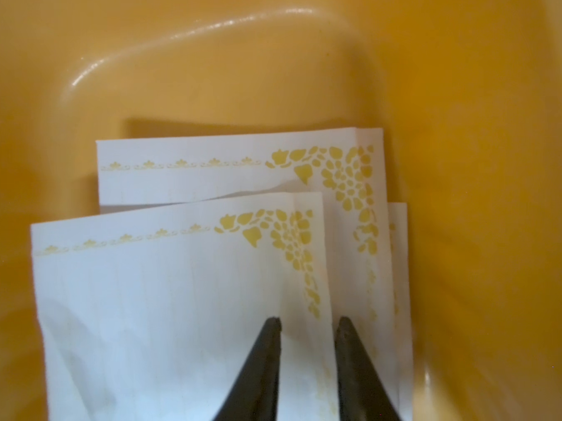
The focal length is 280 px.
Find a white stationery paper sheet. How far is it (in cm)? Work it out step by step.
Location: (161, 285)
Edge pixels: (40, 328), (329, 305)
Size in the image = √((329 - 40)² + (328 - 305)²) = 290 px
Actual size ≈ 9.6 cm
Depth = focal length × actual size / size in the image = 280 × 9.6 / 290 = 9.3 cm
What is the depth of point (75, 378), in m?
0.093
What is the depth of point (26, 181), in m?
0.101
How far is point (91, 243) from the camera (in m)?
0.092
